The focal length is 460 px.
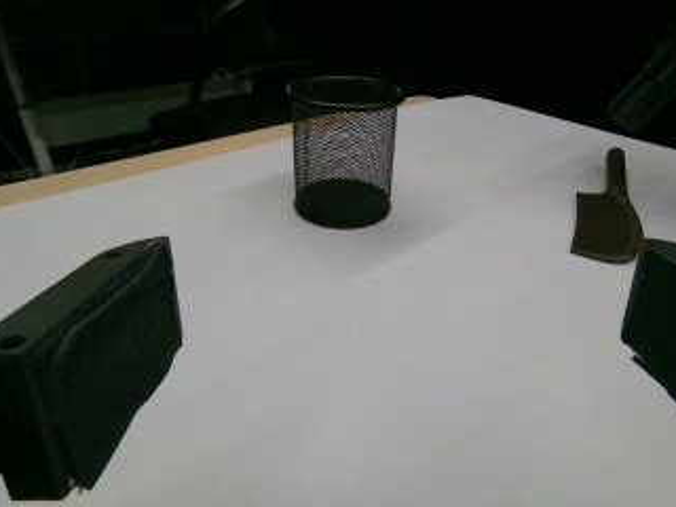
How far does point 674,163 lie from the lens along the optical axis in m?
0.50

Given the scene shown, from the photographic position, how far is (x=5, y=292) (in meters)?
0.30

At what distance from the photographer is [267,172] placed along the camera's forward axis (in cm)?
45.9

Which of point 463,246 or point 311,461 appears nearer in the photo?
point 311,461

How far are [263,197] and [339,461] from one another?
265 millimetres

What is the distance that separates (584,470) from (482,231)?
209 millimetres

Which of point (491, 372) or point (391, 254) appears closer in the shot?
point (491, 372)

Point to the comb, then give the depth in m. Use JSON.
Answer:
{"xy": [609, 216], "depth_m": 0.377}

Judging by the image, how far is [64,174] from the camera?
484 millimetres

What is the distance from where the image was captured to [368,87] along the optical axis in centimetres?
37.5

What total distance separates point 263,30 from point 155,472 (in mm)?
1203

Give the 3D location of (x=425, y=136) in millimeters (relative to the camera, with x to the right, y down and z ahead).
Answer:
(109, -145, 562)

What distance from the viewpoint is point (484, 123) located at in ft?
2.01

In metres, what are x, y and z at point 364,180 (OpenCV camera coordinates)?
(0.021, -0.055, 0.349)

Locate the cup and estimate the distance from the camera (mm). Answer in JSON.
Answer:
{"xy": [343, 151], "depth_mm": 332}

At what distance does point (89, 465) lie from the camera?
0.07m

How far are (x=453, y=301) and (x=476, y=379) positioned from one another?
0.215 ft

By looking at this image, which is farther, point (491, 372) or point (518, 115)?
point (518, 115)

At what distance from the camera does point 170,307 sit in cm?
9.3
